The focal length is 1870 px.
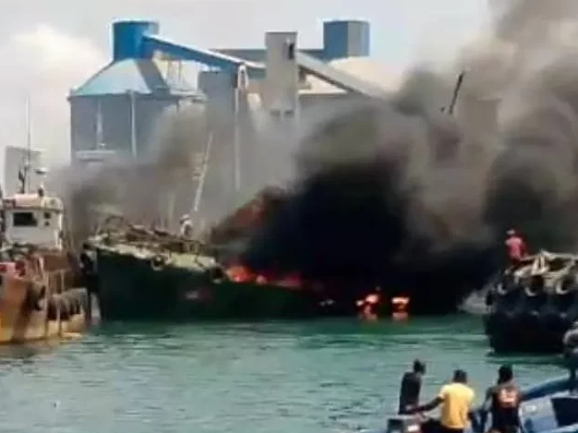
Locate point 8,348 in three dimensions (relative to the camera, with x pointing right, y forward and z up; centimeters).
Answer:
(-1071, 7136, -505)

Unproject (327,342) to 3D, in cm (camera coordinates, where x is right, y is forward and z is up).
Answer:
(156, 7616, -516)

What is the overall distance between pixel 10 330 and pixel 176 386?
17.0m

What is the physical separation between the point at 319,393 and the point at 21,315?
2265cm

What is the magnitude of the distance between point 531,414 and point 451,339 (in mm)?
40524

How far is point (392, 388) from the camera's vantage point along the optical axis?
179ft

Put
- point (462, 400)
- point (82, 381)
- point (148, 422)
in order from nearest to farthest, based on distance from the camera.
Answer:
point (462, 400) < point (148, 422) < point (82, 381)

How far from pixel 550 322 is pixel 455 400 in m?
32.6

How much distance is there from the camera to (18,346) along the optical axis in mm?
72417

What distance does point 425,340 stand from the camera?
252ft

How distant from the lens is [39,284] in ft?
241

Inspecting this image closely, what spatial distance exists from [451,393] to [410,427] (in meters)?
0.97

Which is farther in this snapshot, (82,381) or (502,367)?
(82,381)

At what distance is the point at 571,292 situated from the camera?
211 feet

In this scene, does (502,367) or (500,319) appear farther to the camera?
(500,319)

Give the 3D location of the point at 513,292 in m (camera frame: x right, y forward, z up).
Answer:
(8.02, 66.55, -2.70)

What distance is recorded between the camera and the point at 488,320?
68665 millimetres

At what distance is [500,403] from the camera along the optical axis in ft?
110

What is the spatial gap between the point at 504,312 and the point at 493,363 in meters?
4.79

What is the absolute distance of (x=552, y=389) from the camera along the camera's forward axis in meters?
38.5

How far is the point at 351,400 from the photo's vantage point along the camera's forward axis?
51.3 meters

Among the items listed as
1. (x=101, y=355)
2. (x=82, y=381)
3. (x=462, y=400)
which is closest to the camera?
(x=462, y=400)

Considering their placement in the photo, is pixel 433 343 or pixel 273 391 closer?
pixel 273 391
